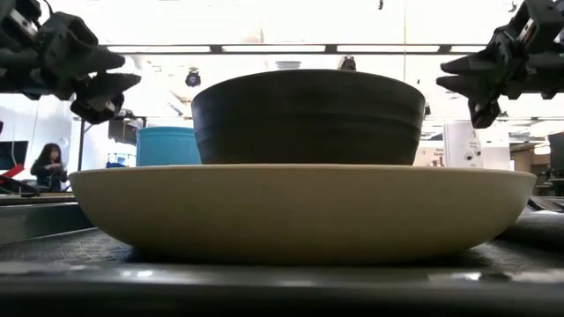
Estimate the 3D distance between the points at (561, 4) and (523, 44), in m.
0.118
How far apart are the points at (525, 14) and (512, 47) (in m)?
0.038
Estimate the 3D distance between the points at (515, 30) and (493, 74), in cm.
9.2
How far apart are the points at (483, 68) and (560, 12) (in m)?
0.149
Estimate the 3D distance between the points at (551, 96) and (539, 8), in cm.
13.0
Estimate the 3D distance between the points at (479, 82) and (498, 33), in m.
0.080
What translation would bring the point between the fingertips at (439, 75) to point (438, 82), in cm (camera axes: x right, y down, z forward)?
0.2, 0.8, 0.7
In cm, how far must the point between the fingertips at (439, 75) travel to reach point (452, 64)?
2.2
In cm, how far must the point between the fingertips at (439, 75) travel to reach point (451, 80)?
2.3
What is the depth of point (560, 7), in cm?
39.5
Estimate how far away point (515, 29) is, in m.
0.400
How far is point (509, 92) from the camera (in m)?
0.403
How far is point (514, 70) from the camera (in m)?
0.367
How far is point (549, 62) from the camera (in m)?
0.363
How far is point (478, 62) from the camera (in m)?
0.384
